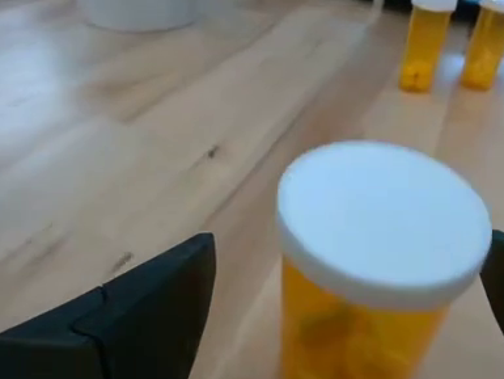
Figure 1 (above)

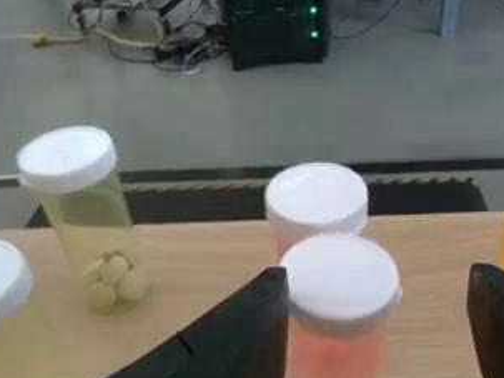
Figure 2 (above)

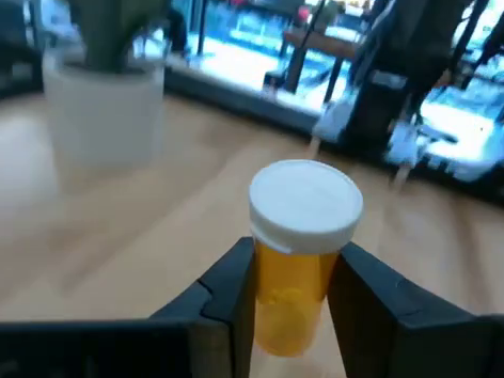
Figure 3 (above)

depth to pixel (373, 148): 400 mm
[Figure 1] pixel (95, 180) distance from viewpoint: 200 mm
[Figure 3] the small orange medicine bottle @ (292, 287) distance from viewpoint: 75 mm
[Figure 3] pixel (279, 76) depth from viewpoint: 2341 mm
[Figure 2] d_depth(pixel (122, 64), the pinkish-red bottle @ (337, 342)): 2619 mm
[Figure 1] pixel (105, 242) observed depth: 171 mm
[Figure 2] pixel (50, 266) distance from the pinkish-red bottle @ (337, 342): 142 mm
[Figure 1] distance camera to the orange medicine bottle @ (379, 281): 73 mm
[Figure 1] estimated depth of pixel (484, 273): 99 mm
